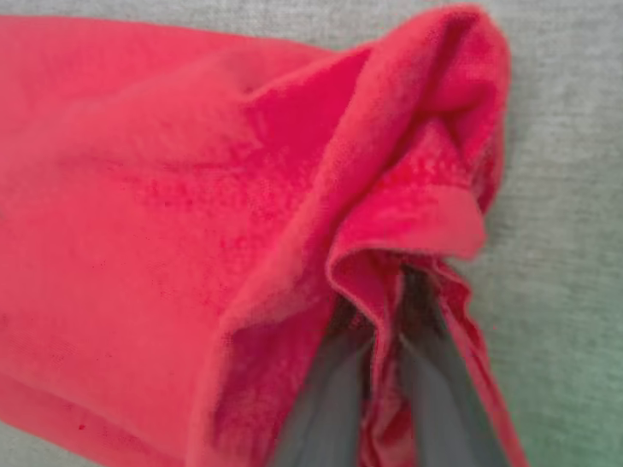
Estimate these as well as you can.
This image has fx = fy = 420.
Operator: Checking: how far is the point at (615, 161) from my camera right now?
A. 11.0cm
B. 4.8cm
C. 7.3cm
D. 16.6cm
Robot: C
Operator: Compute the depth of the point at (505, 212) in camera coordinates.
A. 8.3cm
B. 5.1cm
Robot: A
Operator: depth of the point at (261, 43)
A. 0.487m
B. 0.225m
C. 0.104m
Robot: C
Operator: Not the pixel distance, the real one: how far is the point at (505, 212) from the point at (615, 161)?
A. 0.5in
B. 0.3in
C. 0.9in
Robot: C
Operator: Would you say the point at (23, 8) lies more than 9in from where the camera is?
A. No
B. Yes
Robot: A
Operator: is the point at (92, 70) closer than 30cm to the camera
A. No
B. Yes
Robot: B
